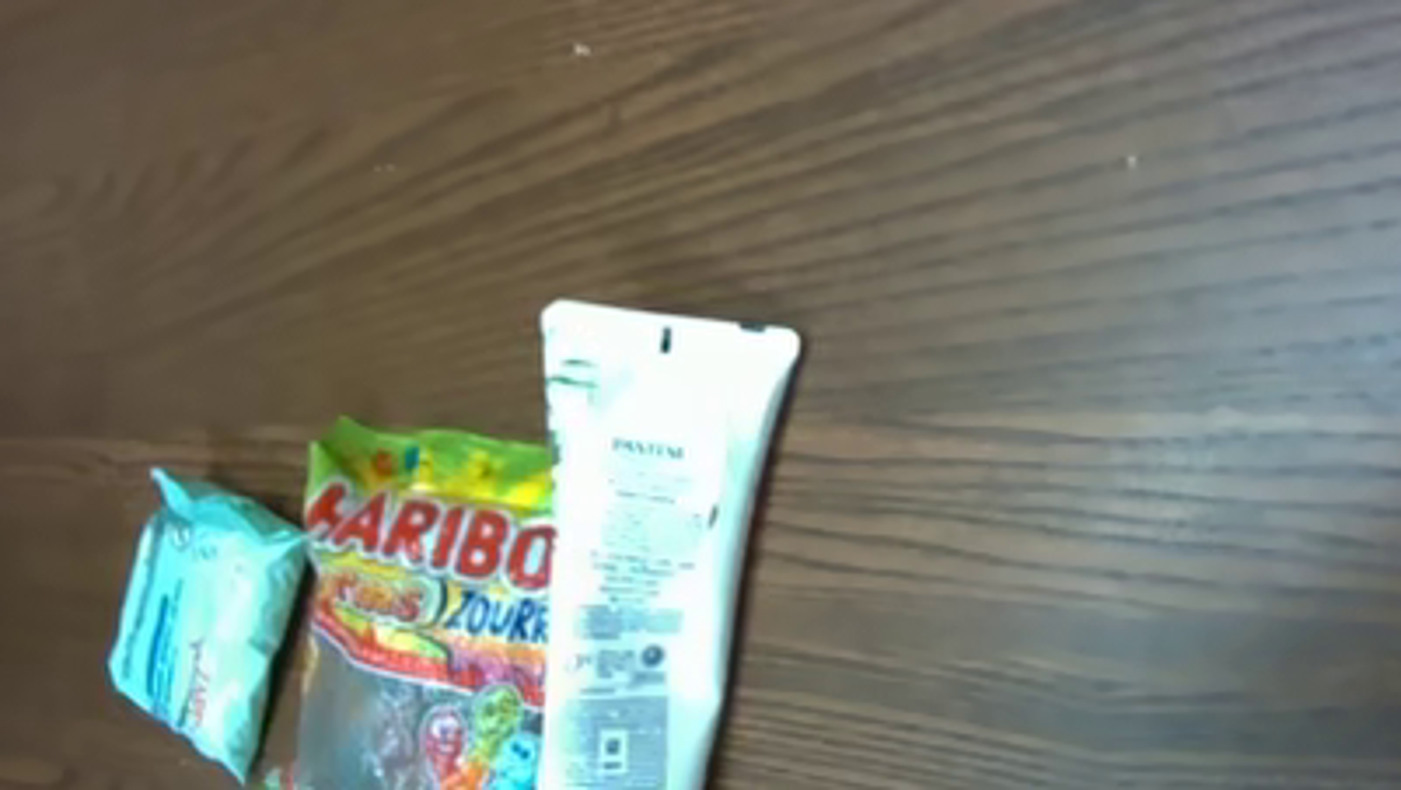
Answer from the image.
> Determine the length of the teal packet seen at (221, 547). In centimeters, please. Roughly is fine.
10
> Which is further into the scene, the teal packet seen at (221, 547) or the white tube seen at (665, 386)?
teal packet
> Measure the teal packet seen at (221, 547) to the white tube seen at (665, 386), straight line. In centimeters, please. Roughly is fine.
21
